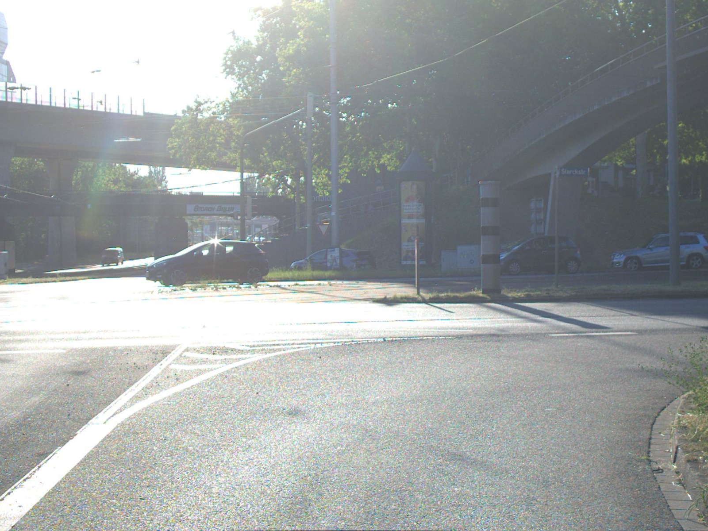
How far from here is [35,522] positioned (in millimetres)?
8023

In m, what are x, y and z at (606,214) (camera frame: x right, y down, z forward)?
(12.71, -2.54, 76.48)

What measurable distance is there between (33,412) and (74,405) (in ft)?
1.50

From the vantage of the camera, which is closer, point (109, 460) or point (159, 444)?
point (109, 460)

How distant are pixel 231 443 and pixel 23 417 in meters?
2.45

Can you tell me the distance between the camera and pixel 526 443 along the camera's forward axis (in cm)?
1125

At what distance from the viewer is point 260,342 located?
822 inches

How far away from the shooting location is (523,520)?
821 cm

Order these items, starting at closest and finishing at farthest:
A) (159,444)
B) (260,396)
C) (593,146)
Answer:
1. (159,444)
2. (260,396)
3. (593,146)

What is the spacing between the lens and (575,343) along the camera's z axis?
2085 cm

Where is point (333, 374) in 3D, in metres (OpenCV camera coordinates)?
(-0.22, 1.17, 16.32)

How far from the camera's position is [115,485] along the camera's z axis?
30.3 ft

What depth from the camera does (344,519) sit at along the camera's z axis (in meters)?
8.19

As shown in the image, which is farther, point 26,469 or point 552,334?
point 552,334

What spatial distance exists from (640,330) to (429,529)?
16114mm

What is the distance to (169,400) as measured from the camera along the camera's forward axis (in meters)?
13.8

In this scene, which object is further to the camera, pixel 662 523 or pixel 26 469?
pixel 26 469

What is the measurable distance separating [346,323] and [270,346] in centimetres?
480

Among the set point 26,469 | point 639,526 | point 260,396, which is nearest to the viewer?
point 639,526

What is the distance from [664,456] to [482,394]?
13.0 feet

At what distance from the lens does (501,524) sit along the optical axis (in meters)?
8.10

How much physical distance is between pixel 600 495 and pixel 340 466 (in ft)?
6.13

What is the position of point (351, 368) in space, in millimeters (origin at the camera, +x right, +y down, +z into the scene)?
(-27, 1156, 17157)
